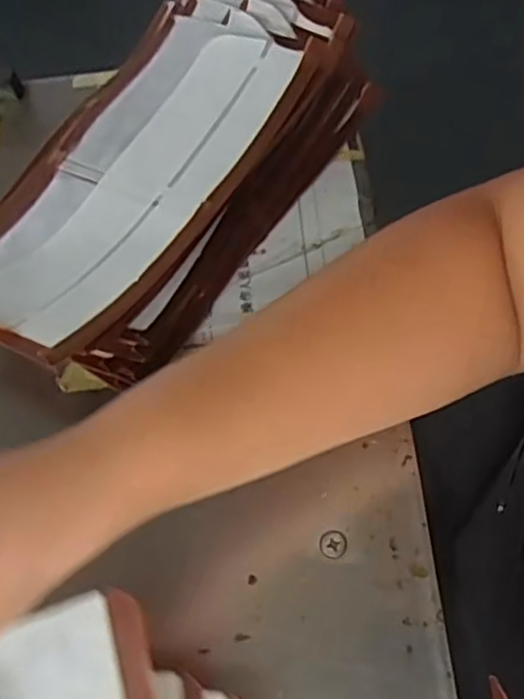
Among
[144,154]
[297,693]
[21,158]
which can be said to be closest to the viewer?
[297,693]

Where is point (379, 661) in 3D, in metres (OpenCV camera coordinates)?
(0.050, 0.131, 0.281)

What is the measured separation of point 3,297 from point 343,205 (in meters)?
0.184

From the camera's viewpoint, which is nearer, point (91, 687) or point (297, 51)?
point (91, 687)

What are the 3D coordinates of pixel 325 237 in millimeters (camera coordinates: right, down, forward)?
(37, -61, 384)

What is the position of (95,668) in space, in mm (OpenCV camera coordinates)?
(-56, 110, 239)

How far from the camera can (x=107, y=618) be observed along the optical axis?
0.781 ft

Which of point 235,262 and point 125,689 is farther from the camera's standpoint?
point 235,262

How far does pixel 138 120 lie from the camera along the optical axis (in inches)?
15.46

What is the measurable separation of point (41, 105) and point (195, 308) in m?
0.199

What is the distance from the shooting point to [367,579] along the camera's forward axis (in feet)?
0.979

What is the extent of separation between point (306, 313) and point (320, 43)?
0.194m

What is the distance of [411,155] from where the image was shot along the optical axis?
6.647ft

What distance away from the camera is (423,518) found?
307 millimetres

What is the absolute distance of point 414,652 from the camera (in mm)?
281

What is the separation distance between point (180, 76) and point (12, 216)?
12.1 centimetres

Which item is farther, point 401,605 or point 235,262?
point 235,262

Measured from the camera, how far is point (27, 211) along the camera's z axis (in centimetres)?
37.6

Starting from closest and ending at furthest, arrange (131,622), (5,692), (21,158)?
(5,692) < (131,622) < (21,158)

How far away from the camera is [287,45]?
0.395m

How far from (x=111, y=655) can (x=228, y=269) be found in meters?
0.206

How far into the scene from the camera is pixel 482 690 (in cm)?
38.5

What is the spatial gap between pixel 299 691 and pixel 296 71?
312mm
